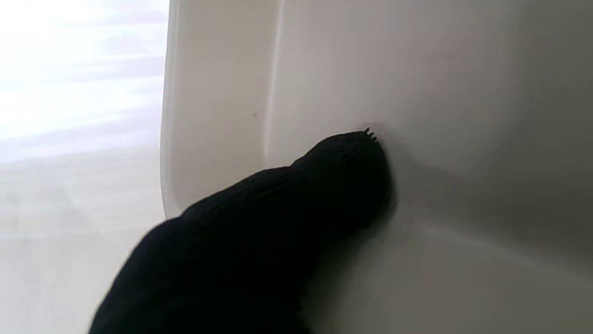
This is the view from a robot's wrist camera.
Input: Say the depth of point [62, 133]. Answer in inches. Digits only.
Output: 13.6
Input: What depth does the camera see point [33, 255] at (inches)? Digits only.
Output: 14.7
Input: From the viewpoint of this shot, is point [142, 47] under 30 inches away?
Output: Yes
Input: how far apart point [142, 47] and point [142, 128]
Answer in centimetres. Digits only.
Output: 7.1
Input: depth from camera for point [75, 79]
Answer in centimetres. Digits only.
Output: 34.3
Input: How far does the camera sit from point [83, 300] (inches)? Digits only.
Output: 14.7
